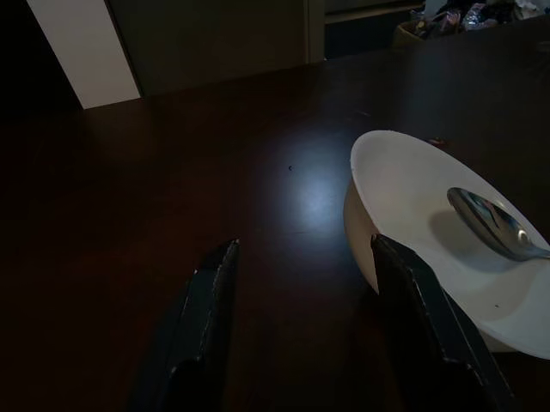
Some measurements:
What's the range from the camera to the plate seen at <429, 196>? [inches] about 8.8 in
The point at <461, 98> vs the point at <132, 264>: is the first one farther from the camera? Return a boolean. true
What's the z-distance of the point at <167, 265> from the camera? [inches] about 9.4 in
